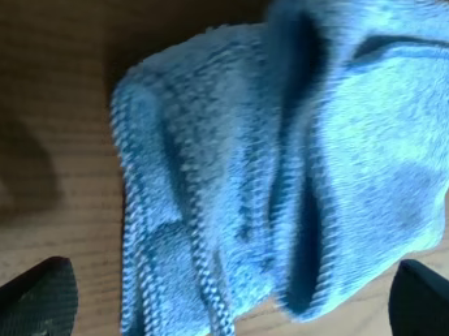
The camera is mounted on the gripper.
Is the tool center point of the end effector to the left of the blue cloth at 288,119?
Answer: Yes
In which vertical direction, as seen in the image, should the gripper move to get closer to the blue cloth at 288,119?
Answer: up
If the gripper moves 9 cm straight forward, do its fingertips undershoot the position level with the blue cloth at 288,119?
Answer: No
